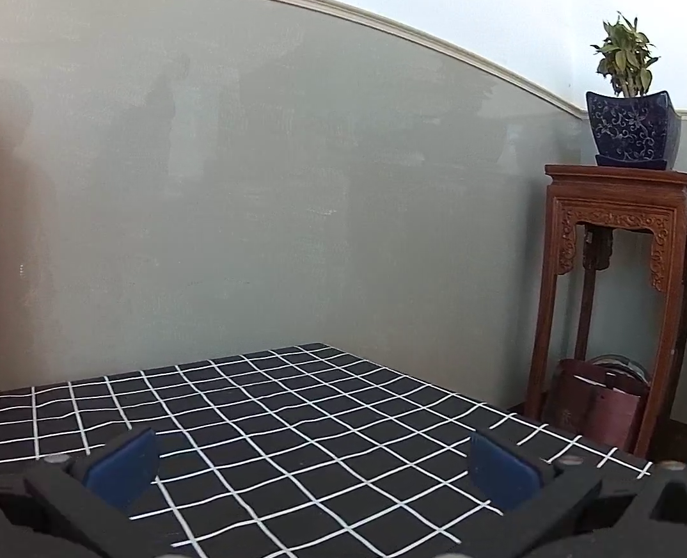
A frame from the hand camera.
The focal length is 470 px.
- pixel (542,175) depth: 1064 mm
- pixel (412,332) depth: 841 mm
- pixel (578,90) depth: 1196 mm
- pixel (253,279) depth: 644 mm
- pixel (313,472) depth: 337 mm
